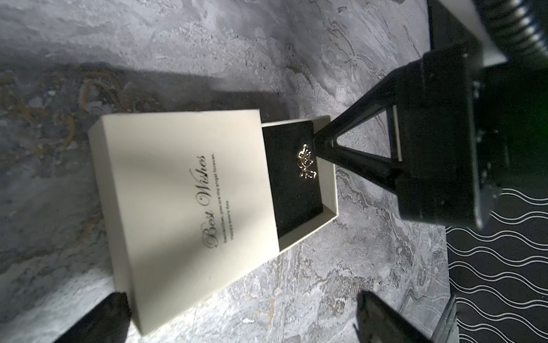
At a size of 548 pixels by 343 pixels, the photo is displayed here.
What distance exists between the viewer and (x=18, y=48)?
84mm

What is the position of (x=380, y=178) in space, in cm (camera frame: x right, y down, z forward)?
(6.8, 0.4, 16.7)

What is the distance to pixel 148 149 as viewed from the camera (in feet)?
0.289

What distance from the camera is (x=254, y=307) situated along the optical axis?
0.173 m

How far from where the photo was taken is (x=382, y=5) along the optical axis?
0.385 m

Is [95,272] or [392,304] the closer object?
[95,272]

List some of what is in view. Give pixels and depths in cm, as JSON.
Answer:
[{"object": "cream drawer-style jewelry box", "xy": [186, 204], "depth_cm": 9.9}]

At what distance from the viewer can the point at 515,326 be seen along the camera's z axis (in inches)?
22.85

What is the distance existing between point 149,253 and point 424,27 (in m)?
0.677

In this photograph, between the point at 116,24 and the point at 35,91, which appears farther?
the point at 116,24

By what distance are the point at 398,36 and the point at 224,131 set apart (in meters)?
0.434

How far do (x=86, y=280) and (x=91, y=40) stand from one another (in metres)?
0.104

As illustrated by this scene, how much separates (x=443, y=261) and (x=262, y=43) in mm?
616

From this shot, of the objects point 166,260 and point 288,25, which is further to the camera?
point 288,25

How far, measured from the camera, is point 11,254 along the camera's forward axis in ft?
0.267

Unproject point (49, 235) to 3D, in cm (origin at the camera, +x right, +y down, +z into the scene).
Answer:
(-9.5, 2.5, 9.0)

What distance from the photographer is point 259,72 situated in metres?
0.184

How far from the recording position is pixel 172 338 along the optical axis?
0.420 feet
